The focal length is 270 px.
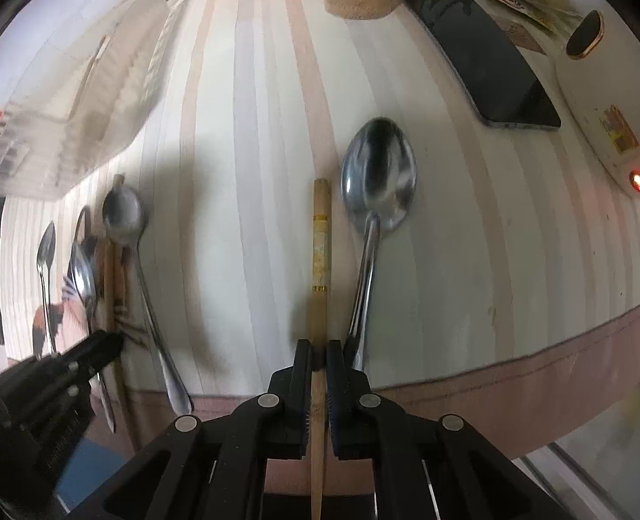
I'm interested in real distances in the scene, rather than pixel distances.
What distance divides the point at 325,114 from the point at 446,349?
0.145m

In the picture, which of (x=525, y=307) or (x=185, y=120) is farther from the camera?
(x=185, y=120)

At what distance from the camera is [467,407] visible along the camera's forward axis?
0.373 feet

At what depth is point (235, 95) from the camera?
0.151m

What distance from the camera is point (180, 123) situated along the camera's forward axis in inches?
6.15

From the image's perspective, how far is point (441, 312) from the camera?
12.1 centimetres

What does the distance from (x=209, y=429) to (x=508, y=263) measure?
0.152 meters

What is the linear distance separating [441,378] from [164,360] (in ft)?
0.541

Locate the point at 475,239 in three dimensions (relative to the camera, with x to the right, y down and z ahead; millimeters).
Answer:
(80, -12, 121)

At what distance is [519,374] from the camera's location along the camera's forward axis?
11.0 cm

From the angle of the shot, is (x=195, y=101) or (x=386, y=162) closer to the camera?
(x=386, y=162)

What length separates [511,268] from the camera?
117mm

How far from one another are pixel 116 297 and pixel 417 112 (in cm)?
23.4

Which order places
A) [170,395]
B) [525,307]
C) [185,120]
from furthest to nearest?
[185,120] > [170,395] > [525,307]

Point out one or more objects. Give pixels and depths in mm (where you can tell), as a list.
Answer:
- yellow-banded chopstick (320,255): 131 mm
- black phone (489,60)
- large spoon (378,177): 126 mm
- red light (636,181)

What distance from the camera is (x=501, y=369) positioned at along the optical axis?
0.113m

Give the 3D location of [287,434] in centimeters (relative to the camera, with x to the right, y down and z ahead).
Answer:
(-0.9, 4.7, 6.2)

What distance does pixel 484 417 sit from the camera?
111 mm
